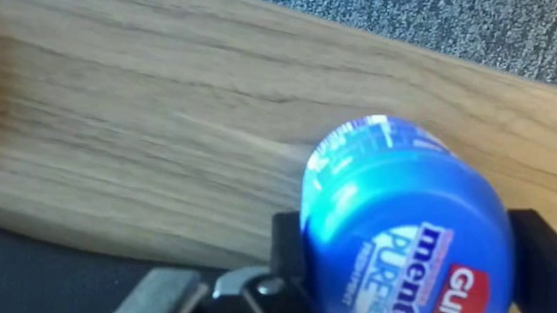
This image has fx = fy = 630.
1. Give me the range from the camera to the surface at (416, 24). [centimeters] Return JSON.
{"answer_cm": 95.3}
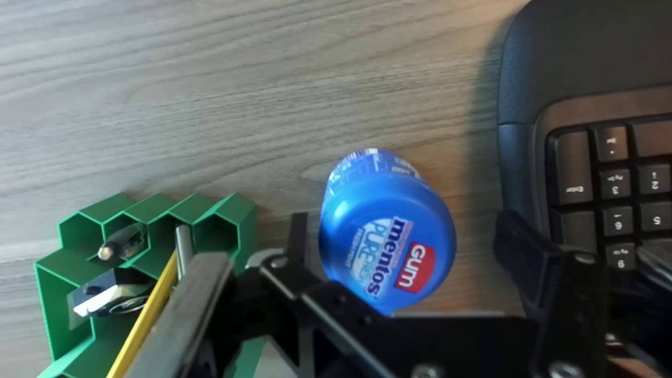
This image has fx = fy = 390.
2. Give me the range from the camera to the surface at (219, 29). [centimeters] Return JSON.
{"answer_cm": 22.4}
